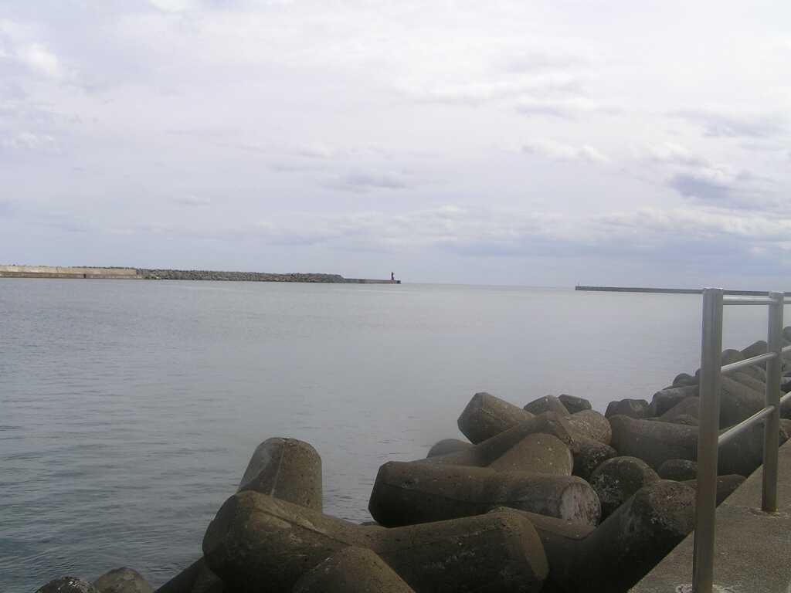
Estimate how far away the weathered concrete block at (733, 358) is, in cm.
1247.7
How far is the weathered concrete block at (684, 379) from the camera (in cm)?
1315.2
